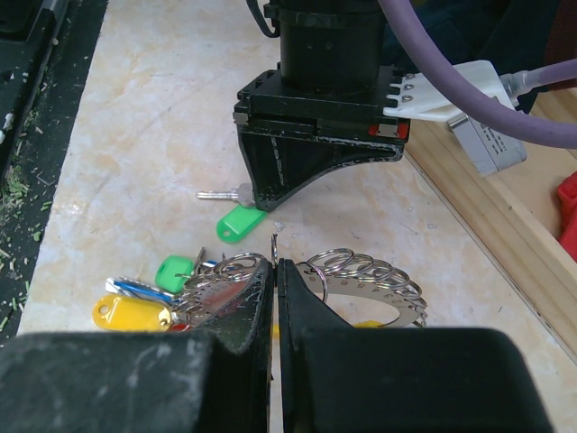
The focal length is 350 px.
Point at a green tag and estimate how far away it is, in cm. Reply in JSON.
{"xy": [241, 220], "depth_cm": 26.8}
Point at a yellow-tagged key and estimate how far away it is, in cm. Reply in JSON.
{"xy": [114, 313], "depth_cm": 22.1}
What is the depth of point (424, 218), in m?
0.33
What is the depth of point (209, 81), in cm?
33.4
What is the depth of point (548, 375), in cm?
28.8
